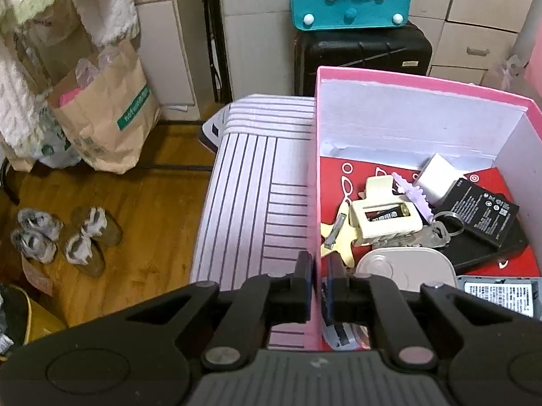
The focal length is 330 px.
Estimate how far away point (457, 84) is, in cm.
24.8
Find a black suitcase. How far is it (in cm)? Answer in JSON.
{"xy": [361, 57], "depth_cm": 77.6}
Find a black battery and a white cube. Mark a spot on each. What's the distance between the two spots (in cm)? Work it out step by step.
Black battery: pixel (481, 211), depth ≈ 25.3 cm
White cube: pixel (437, 180), depth ≈ 28.2 cm
Difference across the image ≈ 4.1 cm
Depth difference = 28.2 - 25.3 = 2.9 cm
Total distance = √(difference across the image² + depth difference²) = √(4.1² + 2.9²) = 5.0 cm
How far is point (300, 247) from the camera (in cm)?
26.7
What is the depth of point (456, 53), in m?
1.056
